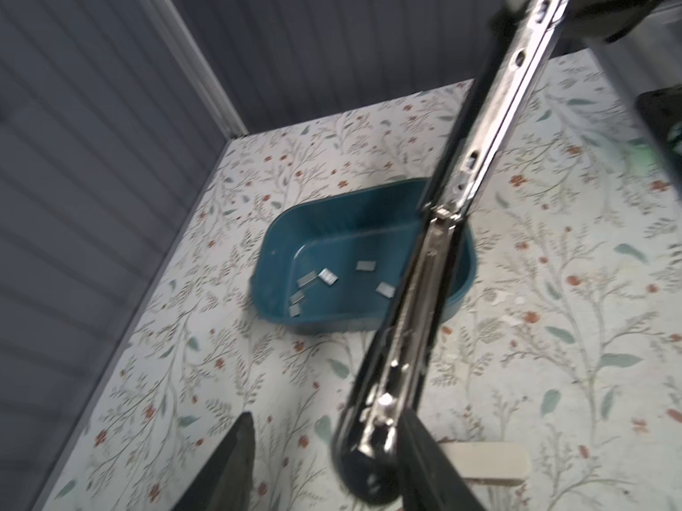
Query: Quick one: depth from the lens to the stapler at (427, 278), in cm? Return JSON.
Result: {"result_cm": 16.1}
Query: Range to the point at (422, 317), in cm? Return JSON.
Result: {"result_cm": 15.1}
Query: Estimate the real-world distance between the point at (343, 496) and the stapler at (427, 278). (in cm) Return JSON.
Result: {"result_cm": 22.4}
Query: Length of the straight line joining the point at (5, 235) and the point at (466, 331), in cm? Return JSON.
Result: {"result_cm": 57.1}
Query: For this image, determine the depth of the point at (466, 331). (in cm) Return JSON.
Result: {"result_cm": 31.4}
